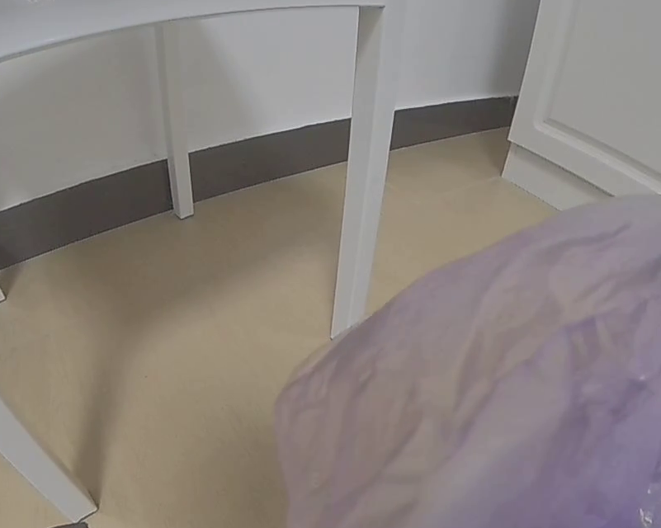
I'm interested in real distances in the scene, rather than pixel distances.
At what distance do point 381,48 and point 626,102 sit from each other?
1.902 feet

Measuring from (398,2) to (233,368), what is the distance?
38.0 cm

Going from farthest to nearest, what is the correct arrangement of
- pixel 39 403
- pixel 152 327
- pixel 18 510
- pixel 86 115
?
pixel 86 115, pixel 152 327, pixel 39 403, pixel 18 510

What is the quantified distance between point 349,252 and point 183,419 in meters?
0.236

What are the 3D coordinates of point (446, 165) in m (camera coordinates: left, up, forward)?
(-0.258, 0.220, 0.941)

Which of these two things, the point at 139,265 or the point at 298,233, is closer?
the point at 139,265

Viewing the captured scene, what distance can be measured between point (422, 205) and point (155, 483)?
63.0cm

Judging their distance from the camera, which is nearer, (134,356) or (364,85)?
(364,85)

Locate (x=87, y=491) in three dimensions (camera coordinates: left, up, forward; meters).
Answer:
(0.217, -0.202, 0.312)

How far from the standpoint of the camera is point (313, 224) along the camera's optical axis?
2.290 feet

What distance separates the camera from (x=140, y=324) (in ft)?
1.612

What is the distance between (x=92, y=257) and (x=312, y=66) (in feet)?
1.641

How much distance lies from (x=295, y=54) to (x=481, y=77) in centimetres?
55.8

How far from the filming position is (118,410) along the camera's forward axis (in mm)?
392

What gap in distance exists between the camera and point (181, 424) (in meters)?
0.389

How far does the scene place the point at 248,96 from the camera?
2.300 ft

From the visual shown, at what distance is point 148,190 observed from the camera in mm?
661

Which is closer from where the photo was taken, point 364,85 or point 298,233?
point 364,85

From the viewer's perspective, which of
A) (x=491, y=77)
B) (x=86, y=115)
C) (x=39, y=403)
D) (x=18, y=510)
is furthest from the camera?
(x=491, y=77)

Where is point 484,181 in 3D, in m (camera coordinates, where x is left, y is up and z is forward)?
(-0.326, 0.176, 0.890)

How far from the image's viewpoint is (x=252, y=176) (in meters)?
0.782

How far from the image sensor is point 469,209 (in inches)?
30.90

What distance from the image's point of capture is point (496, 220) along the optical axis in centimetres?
76.1
